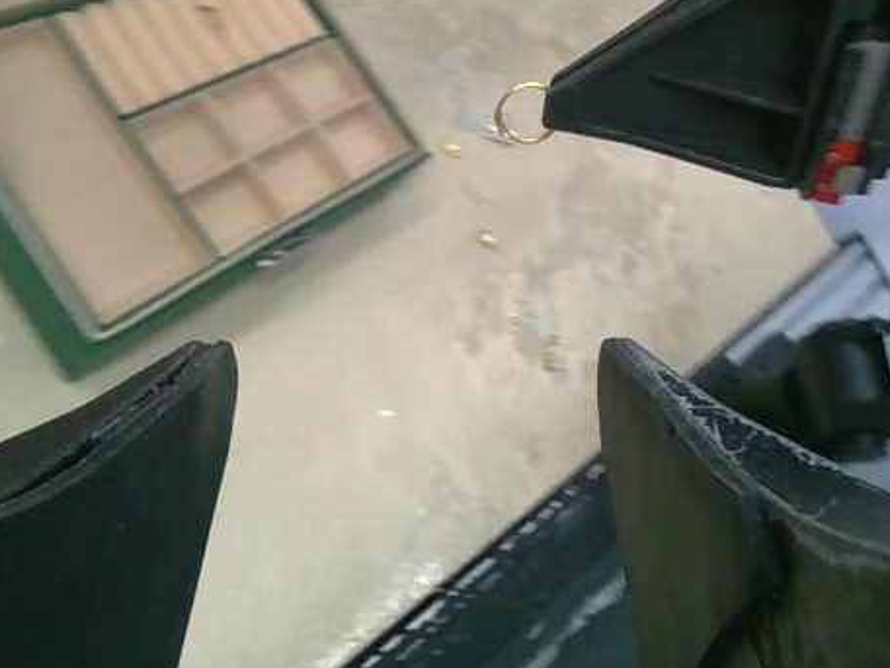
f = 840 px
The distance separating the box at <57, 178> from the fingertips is 0.314 m.
